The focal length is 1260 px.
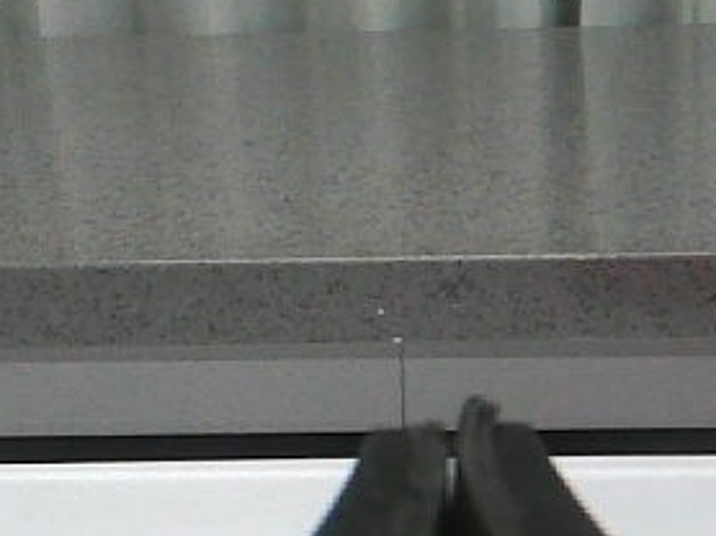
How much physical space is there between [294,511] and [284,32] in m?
0.661

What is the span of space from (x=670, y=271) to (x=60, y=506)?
28.5 centimetres

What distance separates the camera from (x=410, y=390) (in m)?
0.584

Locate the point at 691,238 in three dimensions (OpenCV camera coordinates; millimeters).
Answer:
(150, -13, 560)

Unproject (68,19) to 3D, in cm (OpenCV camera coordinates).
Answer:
(-25.4, -21.9, 112.8)

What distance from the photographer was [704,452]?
584 millimetres

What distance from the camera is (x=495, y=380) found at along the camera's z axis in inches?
22.76

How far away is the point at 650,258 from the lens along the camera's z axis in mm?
541

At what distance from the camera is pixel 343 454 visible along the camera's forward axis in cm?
59.8

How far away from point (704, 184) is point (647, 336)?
118 mm

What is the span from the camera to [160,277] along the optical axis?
57.1 cm

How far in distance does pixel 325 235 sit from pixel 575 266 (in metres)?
0.121

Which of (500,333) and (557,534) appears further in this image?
(500,333)

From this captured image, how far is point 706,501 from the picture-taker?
21.06 inches

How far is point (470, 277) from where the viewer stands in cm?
55.4

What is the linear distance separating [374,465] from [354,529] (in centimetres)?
1.2

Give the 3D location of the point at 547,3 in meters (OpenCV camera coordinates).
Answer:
(0.163, -0.228, 1.075)

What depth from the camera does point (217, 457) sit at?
0.611m

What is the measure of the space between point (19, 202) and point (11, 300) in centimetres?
10.3
